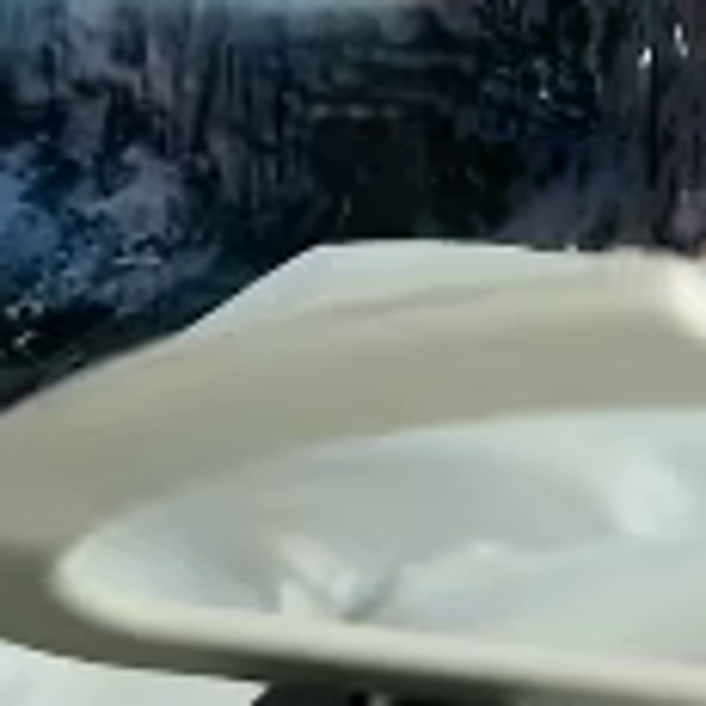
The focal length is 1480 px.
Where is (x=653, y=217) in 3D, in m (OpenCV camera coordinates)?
(0.075, -0.033, 0.371)

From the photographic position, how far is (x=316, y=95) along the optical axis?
329 millimetres

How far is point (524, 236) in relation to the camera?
0.35 meters

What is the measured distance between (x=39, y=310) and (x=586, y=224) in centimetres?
13.7

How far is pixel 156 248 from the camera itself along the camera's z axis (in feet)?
1.02

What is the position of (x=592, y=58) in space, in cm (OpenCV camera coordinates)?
(5.8, -7.1, 36.4)

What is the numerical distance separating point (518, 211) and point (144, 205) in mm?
93

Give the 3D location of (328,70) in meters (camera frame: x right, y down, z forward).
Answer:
(-0.005, -0.062, 0.330)

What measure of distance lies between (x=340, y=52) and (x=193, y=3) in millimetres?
35

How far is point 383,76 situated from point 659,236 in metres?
0.09

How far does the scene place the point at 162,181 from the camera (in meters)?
0.31

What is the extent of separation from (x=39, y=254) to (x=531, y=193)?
120mm

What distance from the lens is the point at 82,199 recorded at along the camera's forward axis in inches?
11.96

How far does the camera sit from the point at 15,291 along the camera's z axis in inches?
11.69

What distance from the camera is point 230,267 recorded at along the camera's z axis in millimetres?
318

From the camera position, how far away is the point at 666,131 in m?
0.37

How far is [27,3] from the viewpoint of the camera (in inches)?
11.84

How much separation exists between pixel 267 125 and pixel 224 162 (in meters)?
0.01
